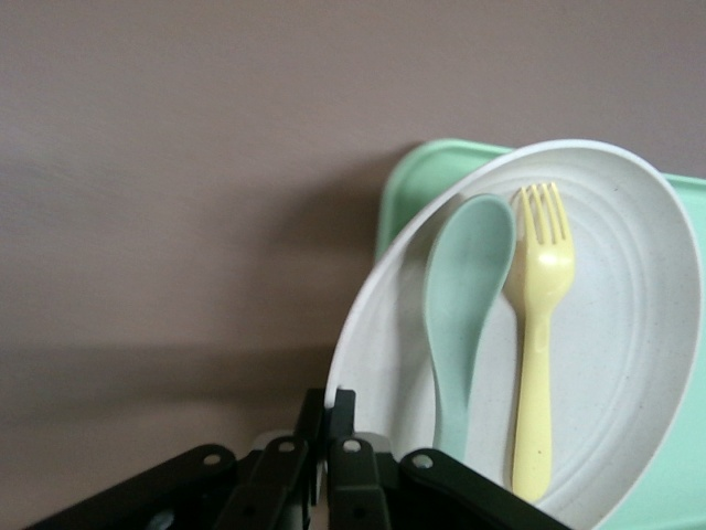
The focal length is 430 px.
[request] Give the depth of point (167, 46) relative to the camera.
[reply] 0.176 m
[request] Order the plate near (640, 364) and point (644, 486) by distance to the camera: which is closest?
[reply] The plate near (640, 364)
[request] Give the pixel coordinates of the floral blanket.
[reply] Not visible
